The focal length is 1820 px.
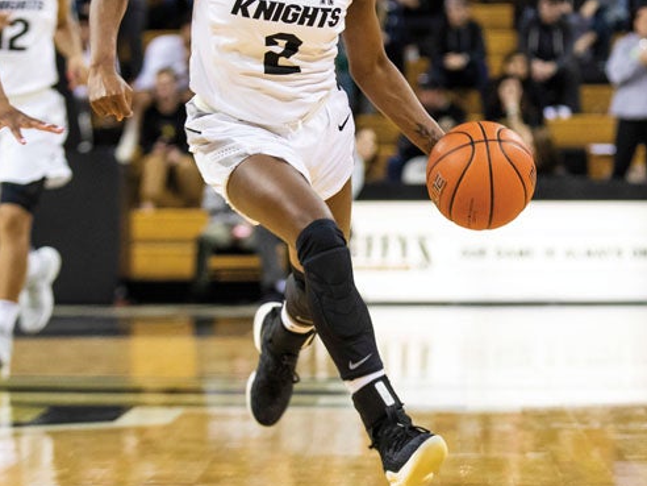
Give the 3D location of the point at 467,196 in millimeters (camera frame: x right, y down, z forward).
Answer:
(443, -142, 5584)

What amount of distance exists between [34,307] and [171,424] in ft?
8.48

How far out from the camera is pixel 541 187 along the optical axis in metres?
13.4

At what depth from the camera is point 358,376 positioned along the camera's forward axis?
4949 mm

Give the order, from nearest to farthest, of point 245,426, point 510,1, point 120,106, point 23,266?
point 120,106 < point 245,426 < point 23,266 < point 510,1

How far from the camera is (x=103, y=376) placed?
28.2ft

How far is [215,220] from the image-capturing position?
13.6 m

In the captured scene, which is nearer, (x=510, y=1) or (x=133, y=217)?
(x=133, y=217)

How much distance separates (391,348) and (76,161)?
12.8 ft

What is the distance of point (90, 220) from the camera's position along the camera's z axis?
13.3 meters

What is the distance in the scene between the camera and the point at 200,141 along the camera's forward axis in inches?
220

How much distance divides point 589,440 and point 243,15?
200cm

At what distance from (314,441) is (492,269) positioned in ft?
23.8

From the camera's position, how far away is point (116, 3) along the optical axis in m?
5.36

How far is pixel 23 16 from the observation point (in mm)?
8561

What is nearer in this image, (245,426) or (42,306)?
(245,426)

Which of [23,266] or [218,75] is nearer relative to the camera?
[218,75]

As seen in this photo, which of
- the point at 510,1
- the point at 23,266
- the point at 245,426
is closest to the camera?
the point at 245,426

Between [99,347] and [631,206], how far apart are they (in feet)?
16.3

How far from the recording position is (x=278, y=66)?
5.53 m

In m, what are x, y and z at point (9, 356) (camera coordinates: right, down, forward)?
(-1.46, 0.52, 8.59)

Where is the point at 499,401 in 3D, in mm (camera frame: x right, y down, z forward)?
(727, 653, 7540)

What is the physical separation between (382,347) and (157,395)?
250 centimetres
